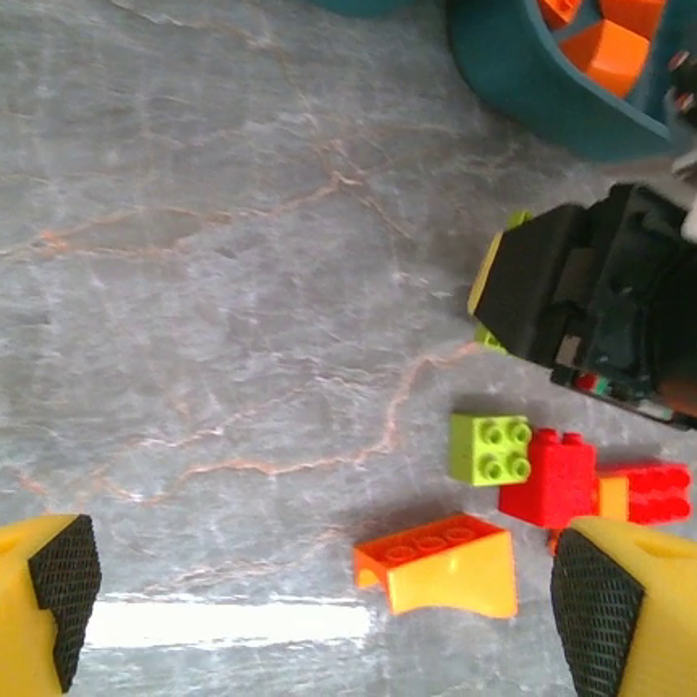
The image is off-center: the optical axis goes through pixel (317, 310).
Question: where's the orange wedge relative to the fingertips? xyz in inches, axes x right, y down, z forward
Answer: (2.0, 2.8, 6.8)

